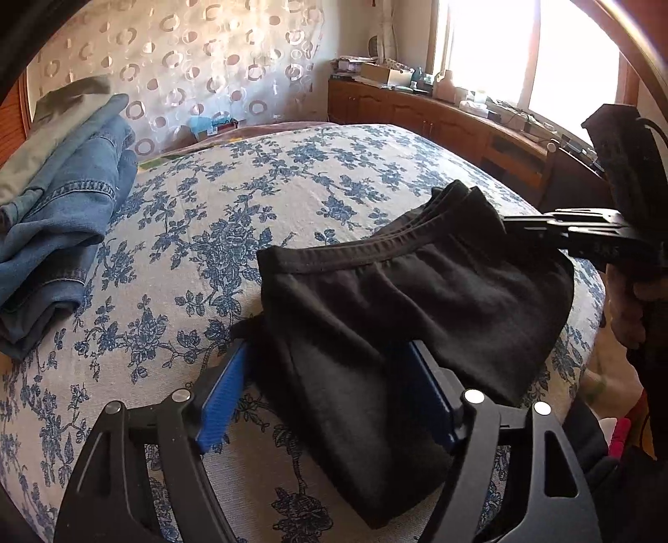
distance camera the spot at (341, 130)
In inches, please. about 15.1 in
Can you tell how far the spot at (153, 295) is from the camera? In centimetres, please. about 14.5 cm
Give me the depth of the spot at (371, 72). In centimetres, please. about 141.5 cm
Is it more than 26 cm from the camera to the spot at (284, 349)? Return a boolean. false
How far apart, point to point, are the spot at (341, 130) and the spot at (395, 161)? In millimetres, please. about 144 mm
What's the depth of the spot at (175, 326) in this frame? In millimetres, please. about 130 mm
